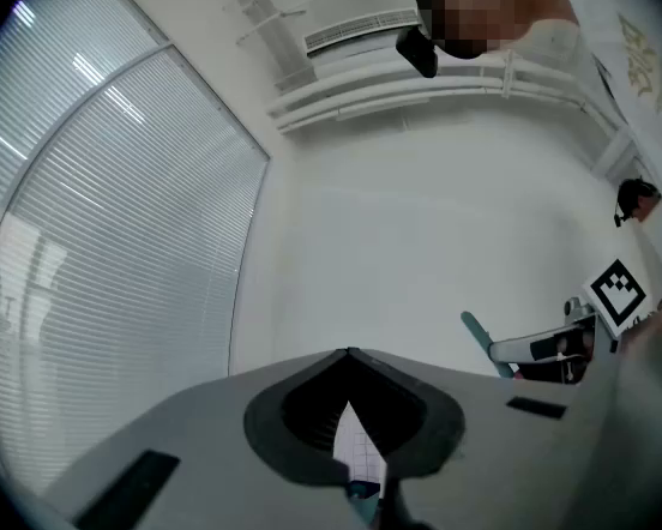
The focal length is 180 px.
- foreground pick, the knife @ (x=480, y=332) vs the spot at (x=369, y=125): the knife @ (x=480, y=332)
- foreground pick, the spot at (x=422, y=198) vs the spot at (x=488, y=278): the spot at (x=488, y=278)
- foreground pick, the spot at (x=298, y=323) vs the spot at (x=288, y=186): the spot at (x=298, y=323)
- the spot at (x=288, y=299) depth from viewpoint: 1155mm
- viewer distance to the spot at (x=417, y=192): 1043mm
